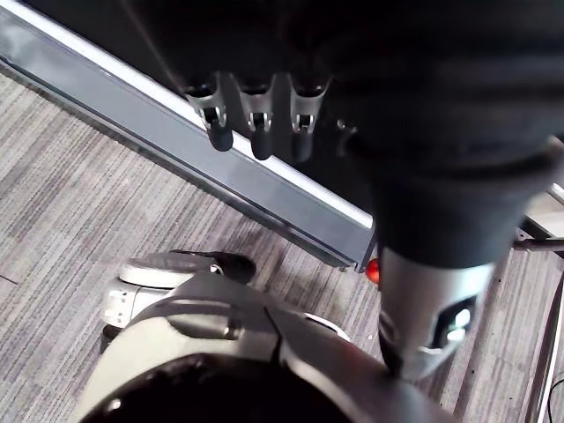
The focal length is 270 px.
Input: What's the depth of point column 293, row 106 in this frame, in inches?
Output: 6 in
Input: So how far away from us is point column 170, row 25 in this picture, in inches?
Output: 3 in
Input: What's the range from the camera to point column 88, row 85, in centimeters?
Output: 44 cm
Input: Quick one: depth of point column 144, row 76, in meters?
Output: 0.45 m
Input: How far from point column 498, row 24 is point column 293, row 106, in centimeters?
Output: 12 cm
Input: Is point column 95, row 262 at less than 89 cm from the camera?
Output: yes
